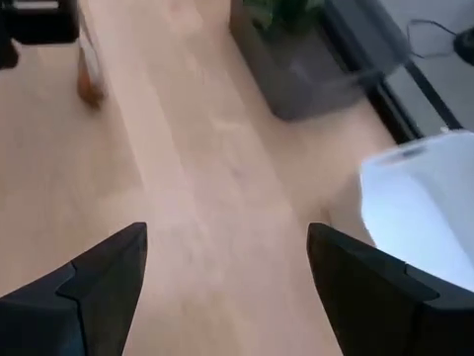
Which way, and how far, should the hand shift sideways to be centered on the white bin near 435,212?
Right by 9.7 inches
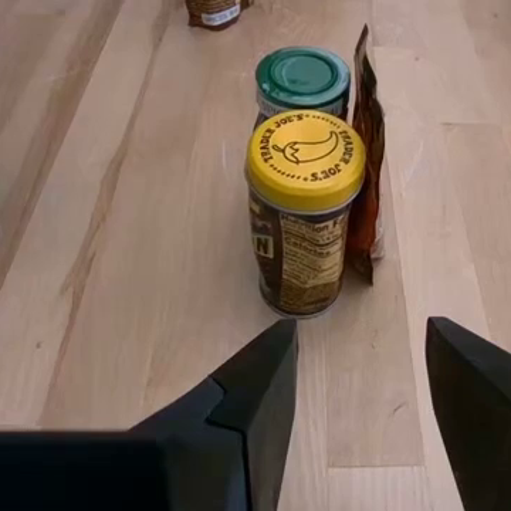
Which way, and how far, should the hand shift sideways to be centered on the orange-brown packet near 364,232?
Right by 0.5 inches
